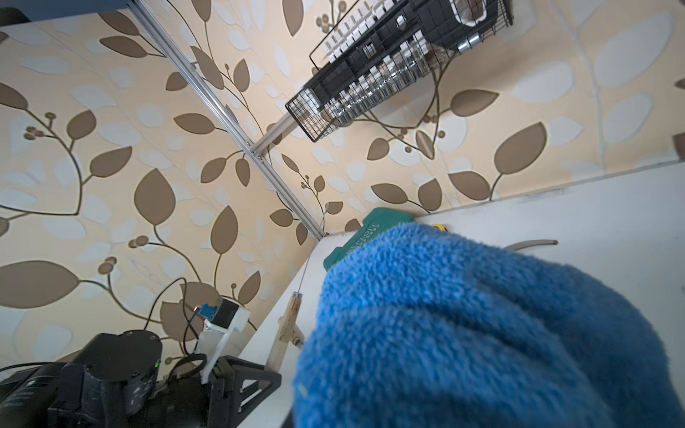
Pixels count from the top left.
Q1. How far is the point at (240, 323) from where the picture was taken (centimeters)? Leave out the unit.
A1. 34.6

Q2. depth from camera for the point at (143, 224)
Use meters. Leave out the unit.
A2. 0.687

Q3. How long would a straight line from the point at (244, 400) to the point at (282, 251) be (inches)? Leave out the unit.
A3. 25.1

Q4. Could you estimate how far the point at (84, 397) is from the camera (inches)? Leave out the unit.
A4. 9.6

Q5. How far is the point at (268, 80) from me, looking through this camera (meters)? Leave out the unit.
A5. 0.684

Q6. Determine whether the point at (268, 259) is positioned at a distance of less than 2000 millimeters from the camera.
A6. Yes

